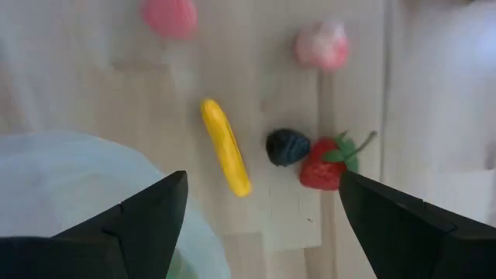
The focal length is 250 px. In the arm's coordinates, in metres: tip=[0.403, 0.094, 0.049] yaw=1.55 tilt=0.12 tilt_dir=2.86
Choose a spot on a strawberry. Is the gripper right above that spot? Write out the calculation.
Strawberry: at (325, 164)
Spot straight below the gripper: (260, 144)
Offset right in the image ≈ 0.041 m
Offset up in the image ≈ -0.011 m
Image right, in the arm's axes = (cos(yaw), sin(yaw)) = (cos(1.55), sin(1.55)) = (0.021, 1.000)
Image up, in the arm's axes = (-sin(yaw), cos(yaw)) = (-1.000, 0.021)
Move = offset right × image right + offset up × image up = 0.041 × (0.021, 1.000) + (-0.011) × (-1.000, 0.021) = (0.012, 0.041) m
Goal = tip + move = (0.403, 0.094) + (0.012, 0.041) = (0.415, 0.135) m
Distance to move = √(0.012² + 0.041²) = 0.043 m
Lined up (within 0.02 m)? 0.043 ≥ 0.02, so no
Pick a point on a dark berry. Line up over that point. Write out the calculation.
Dark berry: at (288, 147)
Spot straight below the gripper: (260, 144)
Offset right in the image ≈ 0.017 m
Offset up in the image ≈ 0.000 m
Image right, in the arm's axes = (cos(yaw), sin(yaw)) = (cos(1.55), sin(1.55)) = (0.021, 1.000)
Image up, in the arm's axes = (-sin(yaw), cos(yaw)) = (-1.000, 0.021)
Move = offset right × image right + offset up × image up = 0.017 × (0.021, 1.000) + 0.000 × (-1.000, 0.021) = (0.000, 0.017) m
Goal = tip + move = (0.403, 0.094) + (0.000, 0.017) = (0.403, 0.111) m
Distance to move = √(0.000² + 0.017²) = 0.017 m
Lined up to begin with (within 0.02 m)? 0.017 < 0.02, so yes
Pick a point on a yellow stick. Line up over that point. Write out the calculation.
Yellow stick: at (225, 157)
Spot straight below the gripper: (260, 144)
Offset right in the image ≈ -0.023 m
Offset up in the image ≈ -0.008 m
Image right, in the arm's axes = (cos(yaw), sin(yaw)) = (cos(1.55), sin(1.55)) = (0.021, 1.000)
Image up, in the arm's axes = (-sin(yaw), cos(yaw)) = (-1.000, 0.021)
Move = offset right × image right + offset up × image up = -0.023 × (0.021, 1.000) + (-0.008) × (-1.000, 0.021) = (0.008, -0.023) m
Goal = tip + move = (0.403, 0.094) + (0.008, -0.023) = (0.411, 0.071) m
Distance to move = √(0.008² + (-0.023)²) = 0.024 m
Lined up to begin with (within 0.02 m)? 0.024 ≥ 0.02, so no
